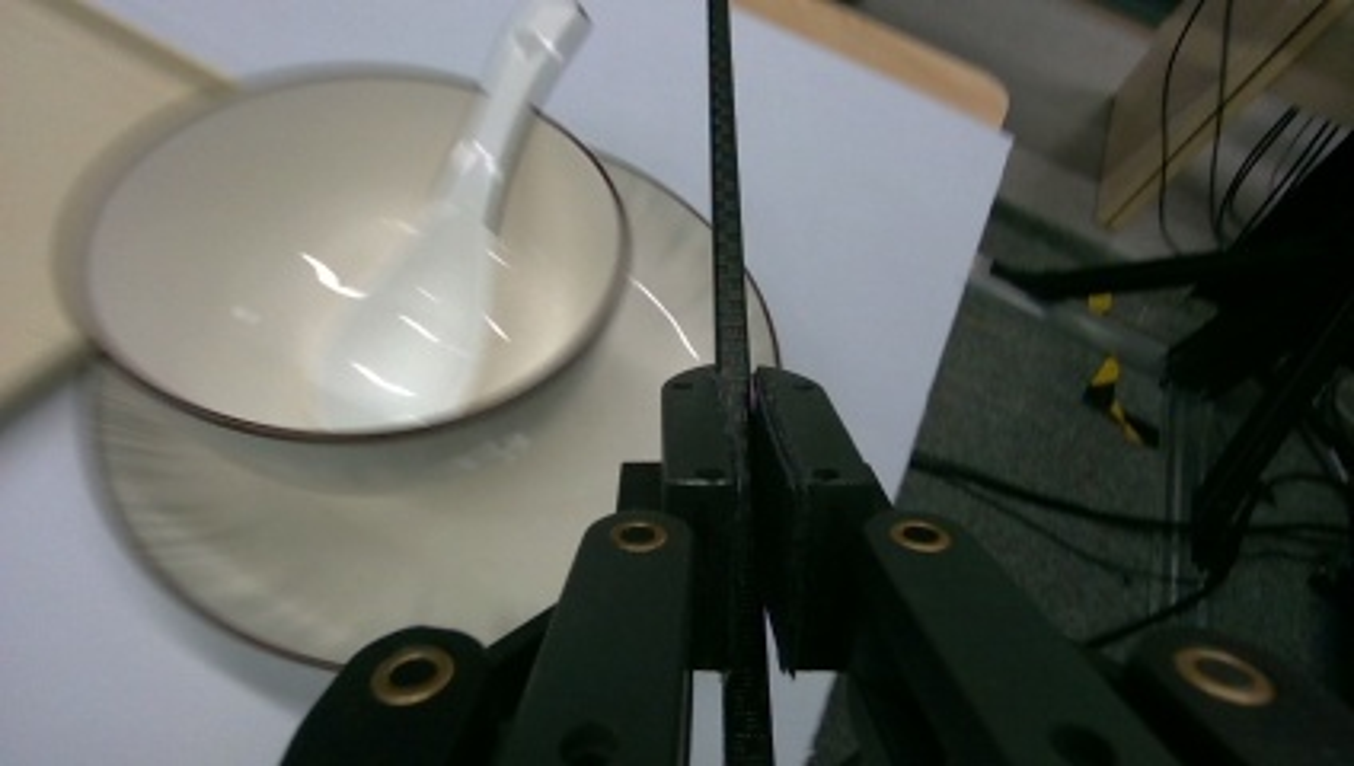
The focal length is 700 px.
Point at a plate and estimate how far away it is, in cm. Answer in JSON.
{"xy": [330, 544], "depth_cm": 17.5}
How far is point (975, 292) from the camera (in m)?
1.21
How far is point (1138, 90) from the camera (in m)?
1.49
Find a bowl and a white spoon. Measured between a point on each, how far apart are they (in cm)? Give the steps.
Bowl: at (250, 218), depth ≈ 17.7 cm
White spoon: at (400, 359), depth ≈ 18.0 cm
Offset across the image ≈ 5.2 cm
Depth offset = 18.0 - 17.7 = 0.3 cm
Total distance = √(offset across the image² + depth offset²) = √(5.2² + 0.3²) = 5.2 cm
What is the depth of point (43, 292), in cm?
20.2
